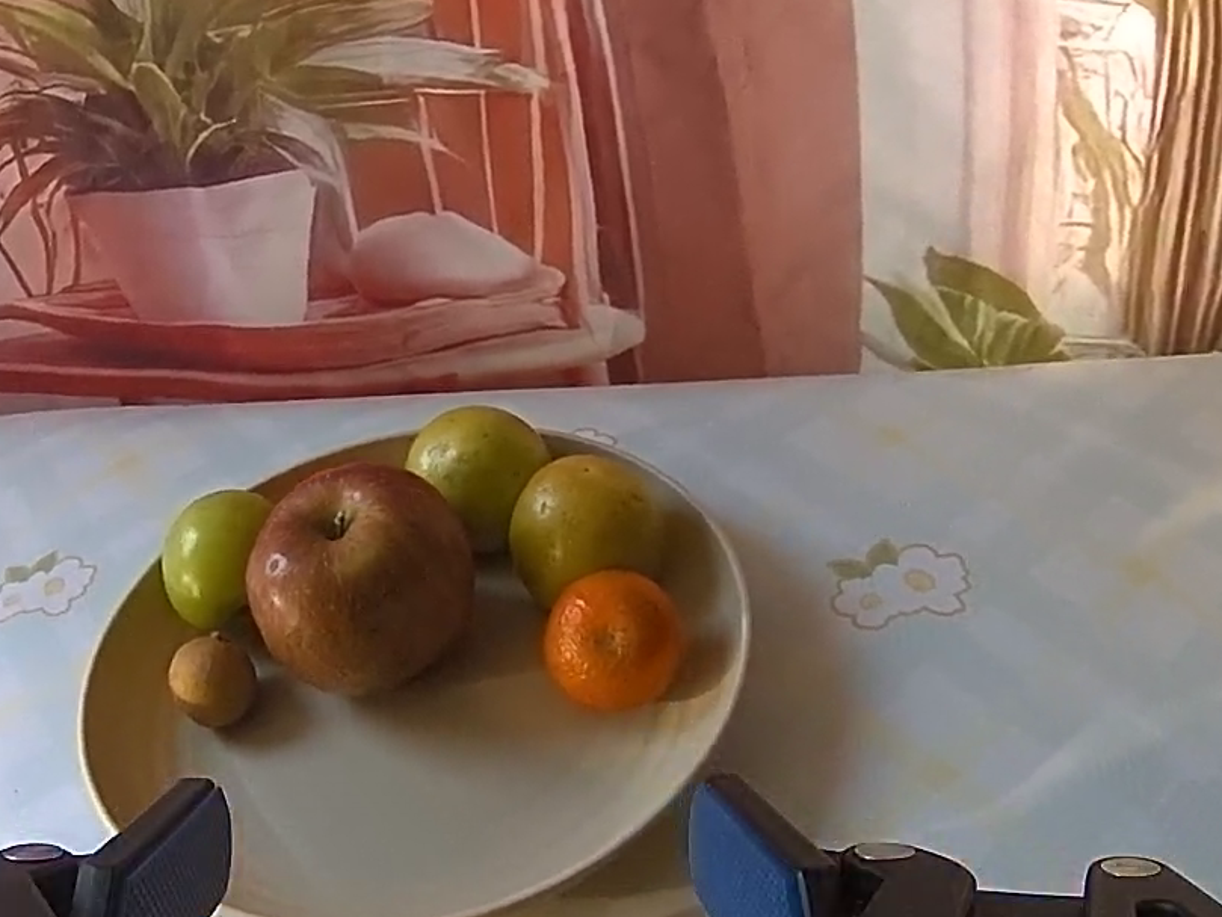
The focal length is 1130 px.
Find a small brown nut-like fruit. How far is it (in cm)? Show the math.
Pixel: (213, 682)
Edges: (191, 639), (234, 724)
Span in pixels = √((234 − 191)² + (724 − 639)²) = 95 px
Physical span ≈ 2.8 cm
Distance from the camera = focal length × physical span ÷ span in pixels = 1130 × 2.8 ÷ 95 = 33.3 cm
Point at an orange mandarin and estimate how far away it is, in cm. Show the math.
Pixel: (614, 636)
Edges: (543, 641), (685, 641)
Span in pixels = 685 − 543 = 142 px
Physical span ≈ 3.8 cm
Distance from the camera = focal length × physical span ÷ span in pixels = 1130 × 3.8 ÷ 142 = 30.2 cm
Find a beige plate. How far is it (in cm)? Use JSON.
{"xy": [450, 837], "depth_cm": 28.9}
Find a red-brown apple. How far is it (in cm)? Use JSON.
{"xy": [360, 576], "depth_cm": 29.7}
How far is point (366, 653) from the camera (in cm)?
30.1
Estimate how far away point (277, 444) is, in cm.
45.8
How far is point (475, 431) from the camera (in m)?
0.352
